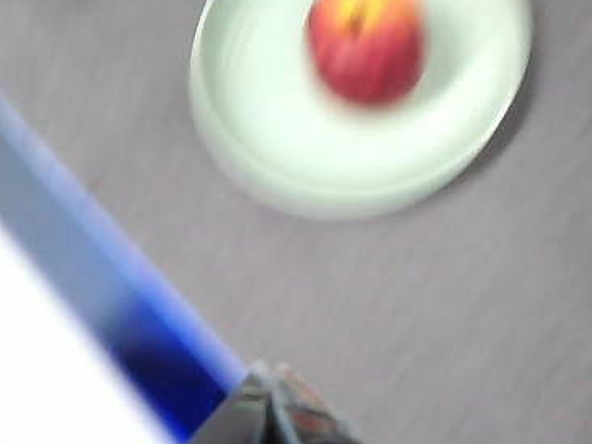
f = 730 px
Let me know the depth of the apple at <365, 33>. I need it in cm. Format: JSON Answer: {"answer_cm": 40.1}
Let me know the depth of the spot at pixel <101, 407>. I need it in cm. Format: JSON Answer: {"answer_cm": 41.8}
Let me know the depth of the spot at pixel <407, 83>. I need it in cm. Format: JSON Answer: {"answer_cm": 43.0}
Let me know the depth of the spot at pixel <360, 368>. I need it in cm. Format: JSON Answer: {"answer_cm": 41.3}
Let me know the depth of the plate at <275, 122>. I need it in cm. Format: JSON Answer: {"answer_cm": 46.6}
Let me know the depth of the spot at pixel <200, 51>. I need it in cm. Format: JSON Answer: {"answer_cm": 47.2}
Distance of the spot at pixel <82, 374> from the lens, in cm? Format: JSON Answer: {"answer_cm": 42.6}
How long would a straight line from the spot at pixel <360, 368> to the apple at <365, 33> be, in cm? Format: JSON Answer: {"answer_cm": 18.5}
